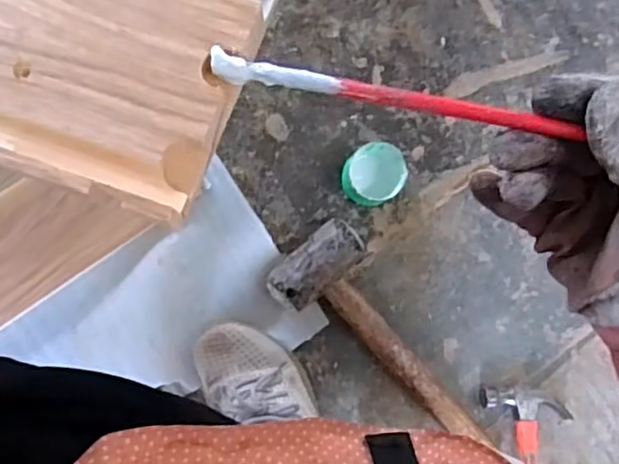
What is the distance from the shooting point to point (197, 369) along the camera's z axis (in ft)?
2.227

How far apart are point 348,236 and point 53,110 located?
44.2 centimetres

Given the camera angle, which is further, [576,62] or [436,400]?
[576,62]

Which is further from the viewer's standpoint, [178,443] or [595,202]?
[178,443]

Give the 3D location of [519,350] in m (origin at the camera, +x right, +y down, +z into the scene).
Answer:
(0.254, 0.143, 0.744)

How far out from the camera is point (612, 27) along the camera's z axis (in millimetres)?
776

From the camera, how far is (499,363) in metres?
0.739

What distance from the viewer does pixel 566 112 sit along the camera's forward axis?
254mm

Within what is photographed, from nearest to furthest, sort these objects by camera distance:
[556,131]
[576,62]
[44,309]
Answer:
[556,131] → [44,309] → [576,62]

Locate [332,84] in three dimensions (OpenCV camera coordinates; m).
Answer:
(0.009, -0.058, 0.258)

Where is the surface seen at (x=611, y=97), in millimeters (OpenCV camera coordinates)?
(115, -51, 240)

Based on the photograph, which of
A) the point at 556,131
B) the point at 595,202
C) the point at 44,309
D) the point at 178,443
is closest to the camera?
the point at 556,131

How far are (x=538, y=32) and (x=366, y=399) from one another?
1.595ft

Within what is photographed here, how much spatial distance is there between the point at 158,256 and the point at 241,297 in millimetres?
100

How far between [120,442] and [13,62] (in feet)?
0.621

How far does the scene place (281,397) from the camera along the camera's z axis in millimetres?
629

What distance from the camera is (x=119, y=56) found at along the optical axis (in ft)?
0.863

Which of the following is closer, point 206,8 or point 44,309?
point 206,8

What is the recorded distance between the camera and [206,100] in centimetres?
25.3

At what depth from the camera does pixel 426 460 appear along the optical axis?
0.416 meters

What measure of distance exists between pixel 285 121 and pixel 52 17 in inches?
18.45

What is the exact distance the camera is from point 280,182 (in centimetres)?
72.8

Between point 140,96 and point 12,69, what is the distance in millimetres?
56
